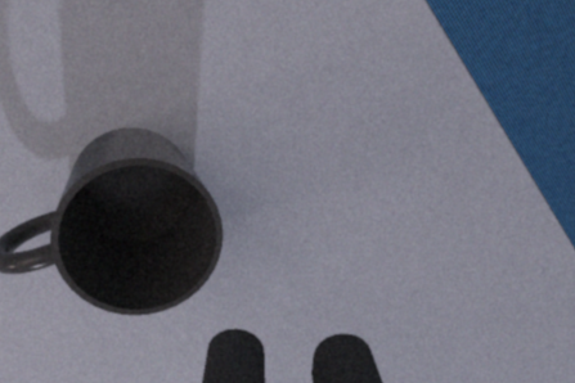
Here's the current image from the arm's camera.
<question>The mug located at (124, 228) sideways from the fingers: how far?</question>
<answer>Left: 8.9 centimeters.</answer>
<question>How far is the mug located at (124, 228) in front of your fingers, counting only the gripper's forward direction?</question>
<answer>16.4 centimeters.</answer>
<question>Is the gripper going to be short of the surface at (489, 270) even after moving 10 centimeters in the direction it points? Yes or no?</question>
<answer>Yes.</answer>
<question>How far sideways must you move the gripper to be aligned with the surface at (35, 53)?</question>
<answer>Left: 12.6 centimeters.</answer>
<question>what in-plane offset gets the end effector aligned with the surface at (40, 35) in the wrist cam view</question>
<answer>Left: 12.2 centimeters / up: 7.5 centimeters.</answer>
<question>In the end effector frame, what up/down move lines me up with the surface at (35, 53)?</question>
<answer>Up: 6.6 centimeters.</answer>
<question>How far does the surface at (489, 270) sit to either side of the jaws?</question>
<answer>Right: 18.4 centimeters.</answer>
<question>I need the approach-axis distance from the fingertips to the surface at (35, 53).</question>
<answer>16.1 centimeters.</answer>
